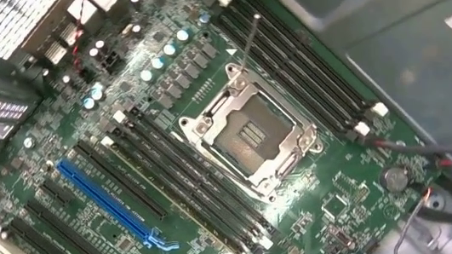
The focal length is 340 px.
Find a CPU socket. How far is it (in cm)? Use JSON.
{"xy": [250, 131], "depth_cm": 26.8}
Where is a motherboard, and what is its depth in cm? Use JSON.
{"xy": [199, 130], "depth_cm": 26.2}
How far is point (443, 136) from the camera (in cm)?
25.8
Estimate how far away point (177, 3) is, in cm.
26.0
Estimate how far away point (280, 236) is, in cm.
27.8
